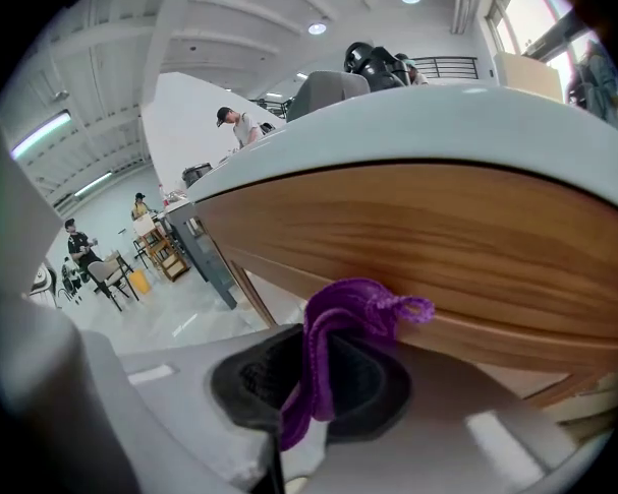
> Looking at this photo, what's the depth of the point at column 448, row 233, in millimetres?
Looks like 57 millimetres.
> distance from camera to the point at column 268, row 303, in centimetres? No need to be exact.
Roughly 34 centimetres.
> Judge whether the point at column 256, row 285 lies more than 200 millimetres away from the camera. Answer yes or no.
yes
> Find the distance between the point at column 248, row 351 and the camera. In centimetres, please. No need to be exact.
I'd estimate 7 centimetres.
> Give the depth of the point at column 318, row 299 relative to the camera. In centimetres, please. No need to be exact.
Looks like 11 centimetres.
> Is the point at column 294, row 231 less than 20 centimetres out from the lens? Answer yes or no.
yes
